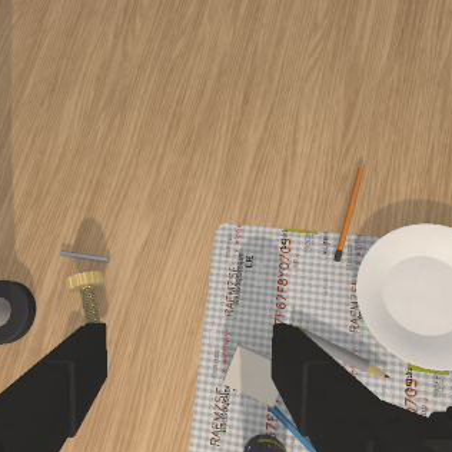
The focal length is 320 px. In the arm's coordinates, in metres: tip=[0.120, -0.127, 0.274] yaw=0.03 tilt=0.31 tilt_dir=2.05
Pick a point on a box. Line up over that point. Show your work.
Box: at (252, 375)
Spot straight below the gripper: (222, 325)
Offset right in the image ≈ 0.035 m
Offset up in the image ≈ -0.057 m
Image right, in the arm's axes = (cos(yaw), sin(yaw)) = (cos(0.03), sin(0.03)) = (1.000, 0.030)
Image up, in the arm's axes = (-sin(yaw), cos(yaw)) = (-0.030, 1.000)
Move = offset right * image right + offset up * image up = 0.035 * (1.000, 0.030) + (-0.057) * (-0.030, 1.000) = (0.037, -0.056) m
Goal = tip + move = (0.120, -0.127) + (0.037, -0.056) = (0.157, -0.183) m
Length of the move = sqrt(0.037^2 + (-0.056)^2) = 0.067 m
Lined up before the move (within 0.02 m)? 0.067 >= 0.02, so no
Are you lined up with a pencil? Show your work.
Pencil: at (293, 431)
Spot straight below the gripper: (222, 325)
Offset right in the image ≈ 0.083 m
Offset up in the image ≈ -0.124 m
Image right, in the arm's axes = (cos(yaw), sin(yaw)) = (cos(0.03), sin(0.03)) = (1.000, 0.030)
Image up, in the arm's axes = (-sin(yaw), cos(yaw)) = (-0.030, 1.000)
Move = offset right * image right + offset up * image up = 0.083 * (1.000, 0.030) + (-0.124) * (-0.030, 1.000) = (0.087, -0.122) m
Goal = tip + move = (0.120, -0.127) + (0.087, -0.122) = (0.207, -0.249) m
Length of the move = sqrt(0.087^2 + (-0.122)^2) = 0.150 m
Lined up (within 0.02 m)? 0.150 >= 0.02, so no
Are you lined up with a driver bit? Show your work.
Driver bit: at (85, 256)
Spot straight below the gripper: (222, 325)
Offset right in the image ≈ -0.196 m
Offset up in the image ≈ 0.095 m
Image right, in the arm's axes = (cos(yaw), sin(yaw)) = (cos(0.03), sin(0.03)) = (1.000, 0.030)
Image up, in the arm's axes = (-sin(yaw), cos(yaw)) = (-0.030, 1.000)
Move = offset right * image right + offset up * image up = -0.196 * (1.000, 0.030) + 0.095 * (-0.030, 1.000) = (-0.199, 0.089) m
Goal = tip + move = (0.120, -0.127) + (-0.199, 0.089) = (-0.079, -0.038) m
Length of the move = sqrt((-0.199)^2 + 0.089^2) = 0.218 m
Lined up (within 0.02 m)? 0.218 >= 0.02, so no
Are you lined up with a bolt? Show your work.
Bolt: at (86, 292)
Spot straight below the gripper: (222, 325)
Offset right in the image ≈ -0.179 m
Offset up in the image ≈ 0.042 m
Image right, in the arm's axes = (cos(yaw), sin(yaw)) = (cos(0.03), sin(0.03)) = (1.000, 0.030)
Image up, in the arm's axes = (-sin(yaw), cos(yaw)) = (-0.030, 1.000)
Move = offset right * image right + offset up * image up = -0.179 * (1.000, 0.030) + 0.042 * (-0.030, 1.000) = (-0.180, 0.037) m
Goal = tip + move = (0.120, -0.127) + (-0.180, 0.037) = (-0.060, -0.090) m
Length of the move = sqrt((-0.180)^2 + 0.037^2) = 0.184 m
Lined up (within 0.02 m)? 0.184 >= 0.02, so no
